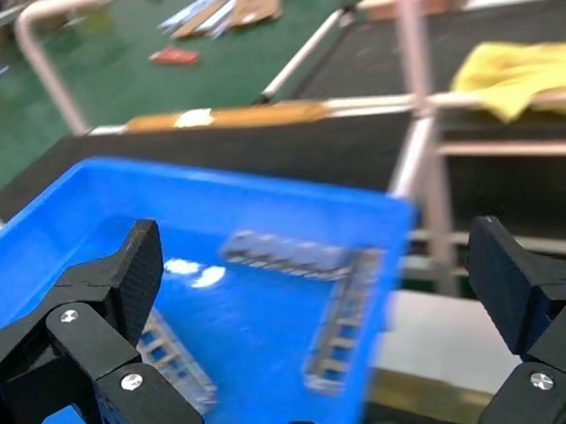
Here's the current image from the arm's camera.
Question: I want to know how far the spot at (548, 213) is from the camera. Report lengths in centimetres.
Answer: About 118.5 cm.

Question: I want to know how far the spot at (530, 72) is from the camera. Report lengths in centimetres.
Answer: About 93.5 cm.

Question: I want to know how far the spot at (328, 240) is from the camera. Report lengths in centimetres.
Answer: About 44.4 cm.

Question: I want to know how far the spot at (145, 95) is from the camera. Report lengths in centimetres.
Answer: About 399.3 cm.

